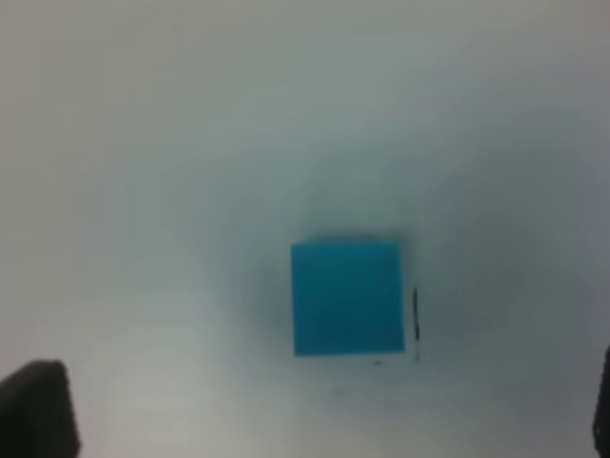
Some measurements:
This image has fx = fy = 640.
depth at point column 193, row 198 (centimetres)	27.3
point column 420, row 56 camera range (centimetres)	28.2
farther item, point column 408, row 321 vs point column 367, row 269	point column 408, row 321
true distance point column 533, row 158 to point column 62, row 280 (centimetres)	20.4
